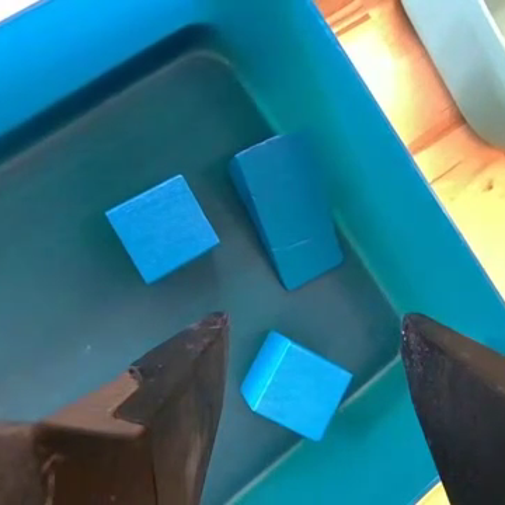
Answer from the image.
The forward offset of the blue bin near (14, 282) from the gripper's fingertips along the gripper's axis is 7 cm.
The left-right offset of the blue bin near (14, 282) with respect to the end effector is 12 cm left.
